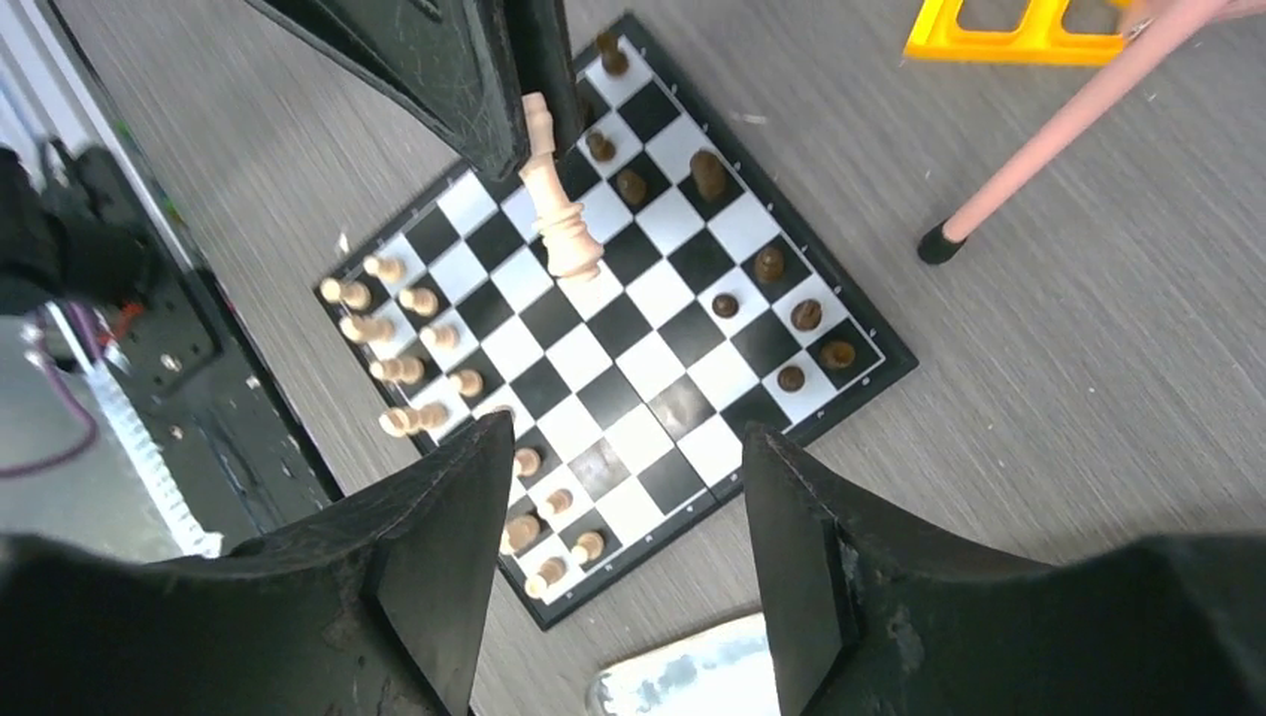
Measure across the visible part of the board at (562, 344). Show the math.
Physical span ≈ 28.2 cm
Opposite edges: (420, 450), (775, 187)
Span in pixels = √((775 - 420)² + (450 - 187)²) = 442 px
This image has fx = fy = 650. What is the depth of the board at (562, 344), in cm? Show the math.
Depth = focal length × physical span / span in pixels = 650 × 28.2 / 442 = 41.5 cm
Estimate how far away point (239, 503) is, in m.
0.47
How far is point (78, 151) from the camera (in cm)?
49.9
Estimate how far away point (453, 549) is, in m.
0.10
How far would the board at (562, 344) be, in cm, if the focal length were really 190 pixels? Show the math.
Depth = focal length × physical span / span in pixels = 190 × 28.2 / 442 = 12.1 cm
